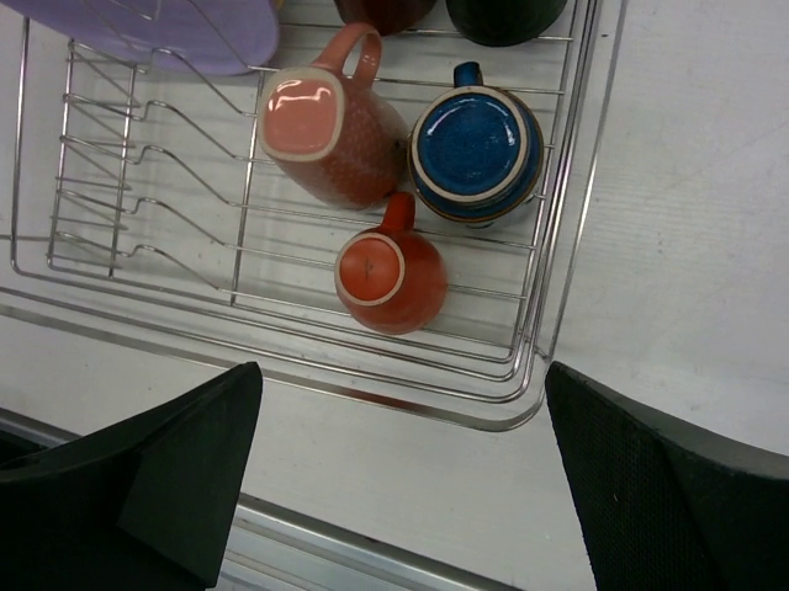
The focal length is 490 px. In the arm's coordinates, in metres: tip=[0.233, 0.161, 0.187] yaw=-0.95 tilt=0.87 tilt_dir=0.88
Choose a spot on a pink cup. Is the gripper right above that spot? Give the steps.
Pink cup: at (329, 132)
Going straight down, the gripper lands at: (479, 320)
Offset right in the picture: about -0.052 m
Offset up in the picture: about 0.091 m
Picture right, in the arm's axes = (cos(yaw), sin(yaw)) = (cos(-0.95), sin(-0.95)) = (0.582, -0.813)
Picture up, in the arm's axes = (-sin(yaw), cos(yaw)) = (0.813, 0.582)
Move = offset right * picture right + offset up * picture up = -0.052 * (0.582, -0.813) + 0.091 * (0.813, 0.582) = (0.044, 0.095) m
Target = tip + move = (0.233, 0.161) + (0.044, 0.095) = (0.277, 0.256) m
Length of the move = sqrt(0.044^2 + 0.095^2) = 0.105 m
Lined up (within 0.02 m)? 0.105 >= 0.02, so no
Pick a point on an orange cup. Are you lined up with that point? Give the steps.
Orange cup: at (390, 276)
Going straight down, the gripper lands at: (479, 320)
Offset right in the picture: about -0.034 m
Offset up in the picture: about 0.027 m
Picture right, in the arm's axes = (cos(yaw), sin(yaw)) = (cos(-0.95), sin(-0.95)) = (0.582, -0.813)
Picture up, in the arm's axes = (-sin(yaw), cos(yaw)) = (0.813, 0.582)
Move = offset right * picture right + offset up * picture up = -0.034 * (0.582, -0.813) + 0.027 * (0.813, 0.582) = (0.002, 0.043) m
Target = tip + move = (0.233, 0.161) + (0.002, 0.043) = (0.235, 0.204) m
Length of the move = sqrt(0.002^2 + 0.043^2) = 0.043 m
Lined up (within 0.02 m)? 0.043 >= 0.02, so no
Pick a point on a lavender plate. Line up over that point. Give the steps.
Lavender plate: at (220, 36)
Going straight down, the gripper lands at: (479, 320)
Offset right in the picture: about -0.148 m
Offset up in the picture: about 0.172 m
Picture right, in the arm's axes = (cos(yaw), sin(yaw)) = (cos(-0.95), sin(-0.95)) = (0.582, -0.813)
Picture up, in the arm's axes = (-sin(yaw), cos(yaw)) = (0.813, 0.582)
Move = offset right * picture right + offset up * picture up = -0.148 * (0.582, -0.813) + 0.172 * (0.813, 0.582) = (0.054, 0.220) m
Target = tip + move = (0.233, 0.161) + (0.054, 0.220) = (0.287, 0.381) m
Length of the move = sqrt(0.054^2 + 0.220^2) = 0.227 m
Lined up already (within 0.02 m)? 0.227 >= 0.02, so no
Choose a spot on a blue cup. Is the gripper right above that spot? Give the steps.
Blue cup: at (477, 147)
Going straight down, the gripper lands at: (479, 320)
Offset right in the picture: about 0.014 m
Offset up in the picture: about 0.083 m
Picture right, in the arm's axes = (cos(yaw), sin(yaw)) = (cos(-0.95), sin(-0.95)) = (0.582, -0.813)
Picture up, in the arm's axes = (-sin(yaw), cos(yaw)) = (0.813, 0.582)
Move = offset right * picture right + offset up * picture up = 0.014 * (0.582, -0.813) + 0.083 * (0.813, 0.582) = (0.076, 0.037) m
Target = tip + move = (0.233, 0.161) + (0.076, 0.037) = (0.309, 0.198) m
Length of the move = sqrt(0.076^2 + 0.037^2) = 0.085 m
Lined up (within 0.02 m)? 0.085 >= 0.02, so no
